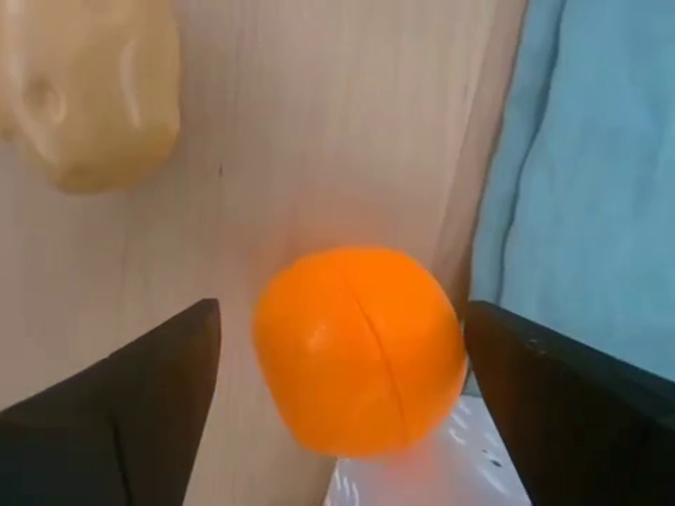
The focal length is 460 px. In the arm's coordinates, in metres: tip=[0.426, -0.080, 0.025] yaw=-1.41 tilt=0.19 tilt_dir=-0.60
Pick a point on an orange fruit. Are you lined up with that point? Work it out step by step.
Orange fruit: pixel (359, 349)
Spot straight below the gripper: (334, 327)
Error right in the picture ~ 0.004 m
Error up in the picture ~ -0.003 m
Picture right, in the arm's axes = (cos(yaw), sin(yaw)) = (cos(-1.41), sin(-1.41)) = (0.160, -0.987)
Picture up, in the arm's axes = (-sin(yaw), cos(yaw)) = (0.987, 0.160)
Move = error right * picture right + error up * picture up = 0.004 * (0.160, -0.987) + (-0.003) * (0.987, 0.160) = (-0.002, -0.004) m
Goal = tip + move = (0.426, -0.080) + (-0.002, -0.004) = (0.424, -0.084) m
Distance to move = sqrt((-0.002)**2 + (-0.004)**2) = 0.004 m
Lined up (within 0.02 m)? 0.004 < 0.02, so yes
